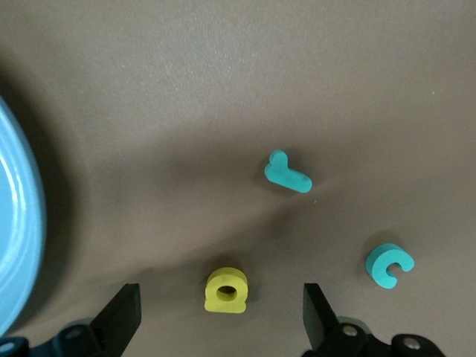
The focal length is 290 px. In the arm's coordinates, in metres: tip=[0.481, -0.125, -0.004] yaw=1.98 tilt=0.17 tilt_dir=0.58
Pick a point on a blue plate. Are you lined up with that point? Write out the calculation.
Blue plate: pixel (22, 198)
Spot straight below the gripper: (222, 290)
Gap right in the image: about -0.095 m
Gap up in the image: about 0.061 m
Image right, in the arm's axes = (cos(yaw), sin(yaw)) = (cos(1.98), sin(1.98)) = (-0.398, 0.917)
Image up, in the arm's axes = (-sin(yaw), cos(yaw)) = (-0.917, -0.398)
Move = gap right * image right + gap up * image up = -0.095 * (-0.398, 0.917) + 0.061 * (-0.917, -0.398) = (-0.018, -0.111) m
Target = tip + move = (0.481, -0.125) + (-0.018, -0.111) = (0.463, -0.236) m
Distance to move = sqrt((-0.018)^2 + (-0.111)^2) = 0.112 m
Lined up (within 0.02 m)? 0.112 >= 0.02, so no
